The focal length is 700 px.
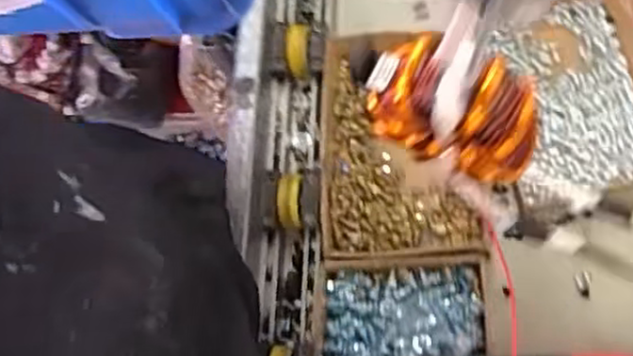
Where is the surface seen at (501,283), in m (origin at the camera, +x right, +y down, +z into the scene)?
(0.169, 0.097, 0.629)

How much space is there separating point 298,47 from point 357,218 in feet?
0.56

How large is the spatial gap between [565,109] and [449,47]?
39.2 centimetres

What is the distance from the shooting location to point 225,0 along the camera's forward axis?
648 millimetres

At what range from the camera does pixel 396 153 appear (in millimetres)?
664

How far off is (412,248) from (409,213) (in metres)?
0.04

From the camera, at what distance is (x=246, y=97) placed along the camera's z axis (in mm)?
640

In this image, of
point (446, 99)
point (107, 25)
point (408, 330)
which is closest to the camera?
point (446, 99)

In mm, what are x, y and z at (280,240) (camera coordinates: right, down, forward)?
(-30, 56, 667)

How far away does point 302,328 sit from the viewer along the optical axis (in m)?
0.62

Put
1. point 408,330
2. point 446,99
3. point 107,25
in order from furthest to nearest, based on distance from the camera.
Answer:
1. point 107,25
2. point 408,330
3. point 446,99

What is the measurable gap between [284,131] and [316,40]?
0.09m

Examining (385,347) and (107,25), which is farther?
(107,25)

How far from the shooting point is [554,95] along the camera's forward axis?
64.9cm

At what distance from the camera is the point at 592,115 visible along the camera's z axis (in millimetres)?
635

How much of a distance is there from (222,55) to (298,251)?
20.0 cm

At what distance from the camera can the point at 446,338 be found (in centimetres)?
58.9

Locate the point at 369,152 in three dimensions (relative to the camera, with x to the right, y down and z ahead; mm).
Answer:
(52, -25, 671)

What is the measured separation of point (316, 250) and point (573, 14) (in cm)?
34.2

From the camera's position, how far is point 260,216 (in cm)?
64.1

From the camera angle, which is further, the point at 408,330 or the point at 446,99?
the point at 408,330

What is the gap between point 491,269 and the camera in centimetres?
63.1

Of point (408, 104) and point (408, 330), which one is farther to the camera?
point (408, 330)
